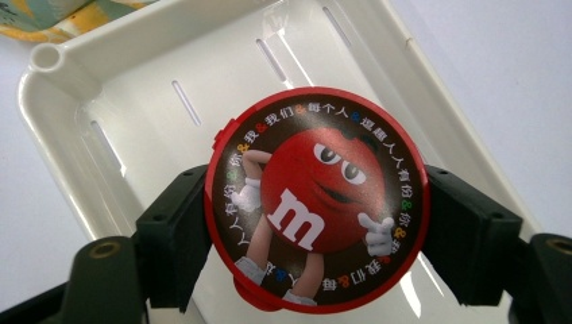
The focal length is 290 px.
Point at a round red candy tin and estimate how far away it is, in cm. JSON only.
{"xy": [316, 197], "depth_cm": 8.2}
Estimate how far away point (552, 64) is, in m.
0.23
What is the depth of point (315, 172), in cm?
8.3
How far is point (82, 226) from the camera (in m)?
0.14
